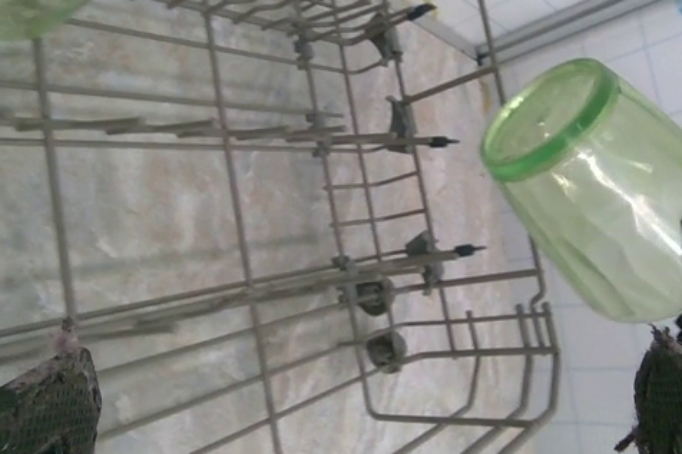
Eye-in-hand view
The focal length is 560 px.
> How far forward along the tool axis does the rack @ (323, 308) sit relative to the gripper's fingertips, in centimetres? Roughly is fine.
Approximately 27cm
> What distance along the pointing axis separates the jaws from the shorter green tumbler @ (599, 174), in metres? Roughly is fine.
Approximately 0.12m
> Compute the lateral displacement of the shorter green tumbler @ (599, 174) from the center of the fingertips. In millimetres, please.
87mm right
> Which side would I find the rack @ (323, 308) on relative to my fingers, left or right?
Left
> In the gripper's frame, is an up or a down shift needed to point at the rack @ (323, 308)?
Down
